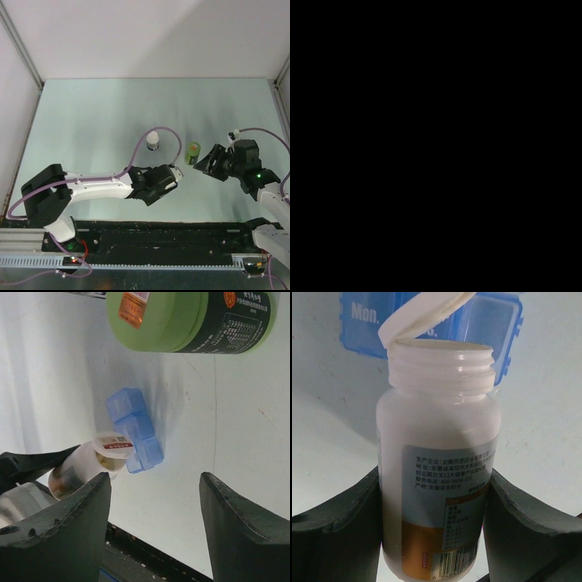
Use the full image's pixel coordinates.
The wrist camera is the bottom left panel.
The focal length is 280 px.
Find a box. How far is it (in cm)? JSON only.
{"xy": [135, 427], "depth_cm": 28.4}
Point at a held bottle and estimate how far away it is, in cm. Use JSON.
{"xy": [83, 463], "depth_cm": 27.1}
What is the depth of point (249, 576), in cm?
6.9
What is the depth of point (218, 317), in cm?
14.4
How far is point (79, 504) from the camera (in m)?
0.096
